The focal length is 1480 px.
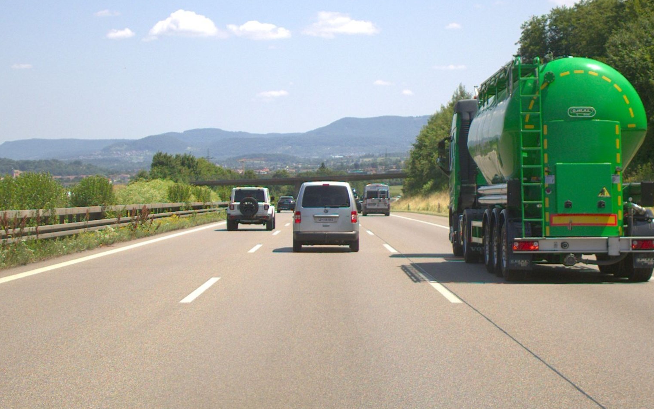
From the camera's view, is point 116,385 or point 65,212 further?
point 65,212

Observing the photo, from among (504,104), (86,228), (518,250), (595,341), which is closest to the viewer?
(595,341)

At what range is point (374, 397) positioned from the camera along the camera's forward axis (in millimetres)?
10926

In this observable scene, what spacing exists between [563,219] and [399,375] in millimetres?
11727

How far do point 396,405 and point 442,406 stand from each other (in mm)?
327

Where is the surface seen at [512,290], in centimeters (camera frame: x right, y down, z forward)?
(296, 136, 2363)

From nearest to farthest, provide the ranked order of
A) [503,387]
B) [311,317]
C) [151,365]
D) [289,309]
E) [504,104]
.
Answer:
[503,387], [151,365], [311,317], [289,309], [504,104]

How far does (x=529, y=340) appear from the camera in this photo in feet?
49.4

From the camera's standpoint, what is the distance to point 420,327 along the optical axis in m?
16.5

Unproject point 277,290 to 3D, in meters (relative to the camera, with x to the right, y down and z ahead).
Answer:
(-0.75, 1.30, 22.45)

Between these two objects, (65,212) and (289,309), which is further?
(65,212)

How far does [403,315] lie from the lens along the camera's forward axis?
18.1 metres

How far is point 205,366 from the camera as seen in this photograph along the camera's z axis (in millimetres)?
12717

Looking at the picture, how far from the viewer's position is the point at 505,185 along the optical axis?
91.1 feet

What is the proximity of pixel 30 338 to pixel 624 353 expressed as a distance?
19.5ft

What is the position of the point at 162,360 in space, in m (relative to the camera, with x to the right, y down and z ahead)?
(-1.47, 1.38, 13.18)

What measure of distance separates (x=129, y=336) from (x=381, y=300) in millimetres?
5916

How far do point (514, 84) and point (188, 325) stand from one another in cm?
1346

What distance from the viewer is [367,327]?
1643 centimetres

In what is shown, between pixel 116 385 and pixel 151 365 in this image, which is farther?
pixel 151 365

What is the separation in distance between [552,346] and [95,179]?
3318 centimetres

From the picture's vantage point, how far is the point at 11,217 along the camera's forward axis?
107 feet

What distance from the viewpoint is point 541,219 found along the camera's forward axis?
23904mm
